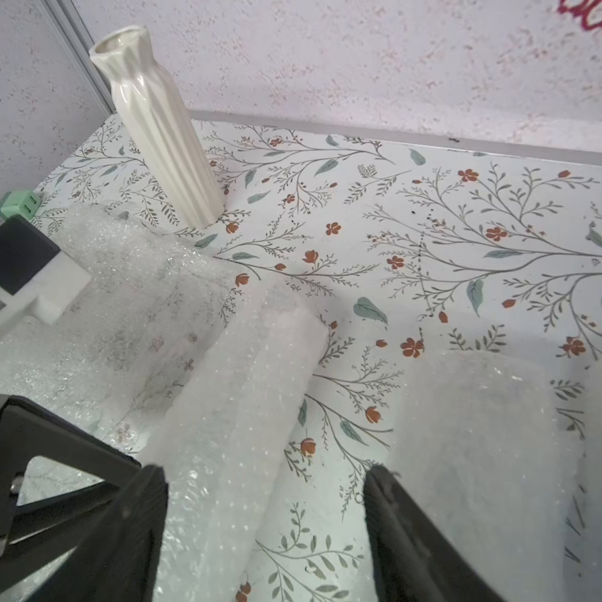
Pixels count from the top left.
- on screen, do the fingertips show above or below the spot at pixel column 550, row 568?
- above
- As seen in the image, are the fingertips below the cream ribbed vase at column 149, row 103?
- yes
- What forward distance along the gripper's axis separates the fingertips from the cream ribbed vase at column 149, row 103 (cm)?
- about 27.0 cm
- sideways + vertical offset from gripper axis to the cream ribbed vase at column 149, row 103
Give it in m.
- left 0.103 m; up 0.096 m
